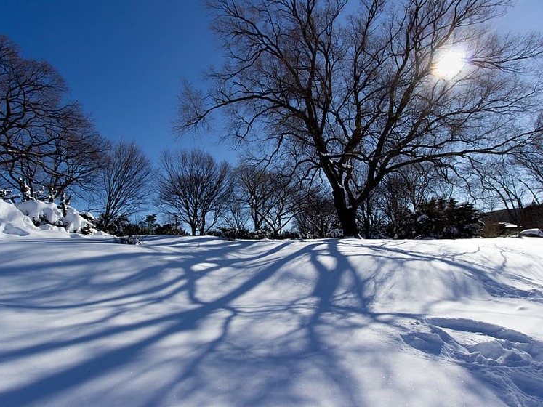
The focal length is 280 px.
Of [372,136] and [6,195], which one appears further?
[372,136]

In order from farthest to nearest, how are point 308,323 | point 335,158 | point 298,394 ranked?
point 335,158 > point 308,323 > point 298,394

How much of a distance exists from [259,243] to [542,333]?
5327 mm

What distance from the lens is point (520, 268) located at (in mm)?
5160

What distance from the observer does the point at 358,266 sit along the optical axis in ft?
15.6

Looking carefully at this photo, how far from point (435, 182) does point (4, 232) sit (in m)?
13.4

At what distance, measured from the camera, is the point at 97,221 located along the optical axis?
10522mm

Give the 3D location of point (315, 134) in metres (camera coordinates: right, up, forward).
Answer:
(1.65, 2.61, 10.70)

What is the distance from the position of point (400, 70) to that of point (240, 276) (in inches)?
405

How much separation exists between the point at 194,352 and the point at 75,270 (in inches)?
85.2

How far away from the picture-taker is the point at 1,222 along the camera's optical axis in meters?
6.14

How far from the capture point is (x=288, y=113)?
11252 millimetres

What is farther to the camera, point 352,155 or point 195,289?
point 352,155

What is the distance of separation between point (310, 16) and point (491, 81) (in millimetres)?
6720

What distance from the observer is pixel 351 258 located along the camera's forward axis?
16.9 ft

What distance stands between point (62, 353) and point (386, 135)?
11.3 m

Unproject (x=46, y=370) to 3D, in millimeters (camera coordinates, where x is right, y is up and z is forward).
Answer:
(-1256, -932, 1557)

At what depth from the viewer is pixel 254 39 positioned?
10.9 m

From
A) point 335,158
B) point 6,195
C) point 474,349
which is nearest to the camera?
point 474,349

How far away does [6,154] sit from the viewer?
1402cm

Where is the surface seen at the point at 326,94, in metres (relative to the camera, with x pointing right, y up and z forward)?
(2.14, 4.22, 10.96)

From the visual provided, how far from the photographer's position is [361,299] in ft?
11.7
